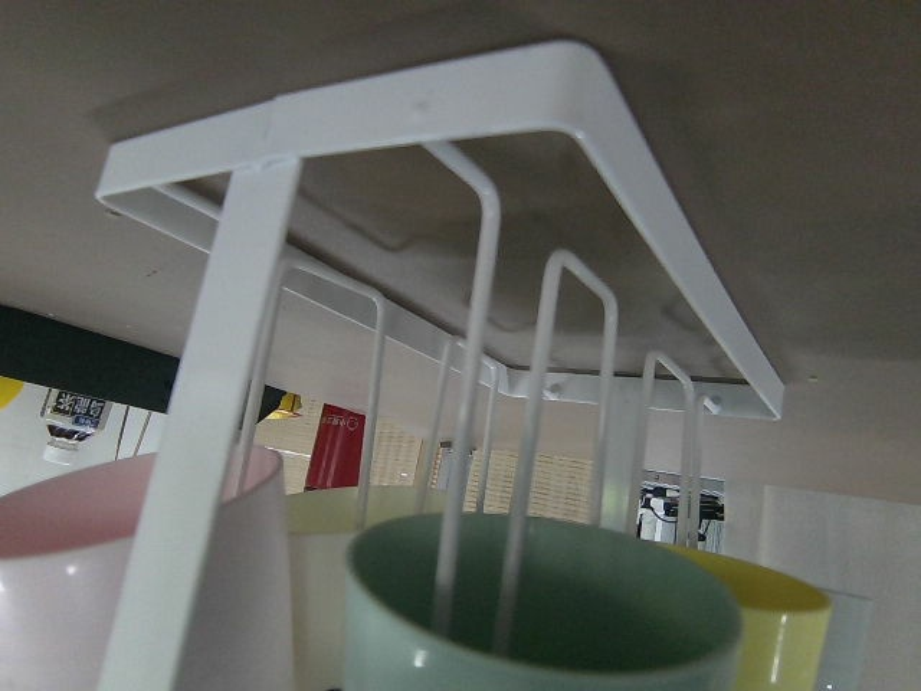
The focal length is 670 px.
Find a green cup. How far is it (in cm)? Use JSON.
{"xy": [615, 612], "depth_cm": 15.9}
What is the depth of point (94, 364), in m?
0.499
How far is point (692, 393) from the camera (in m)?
0.269
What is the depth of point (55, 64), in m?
0.128
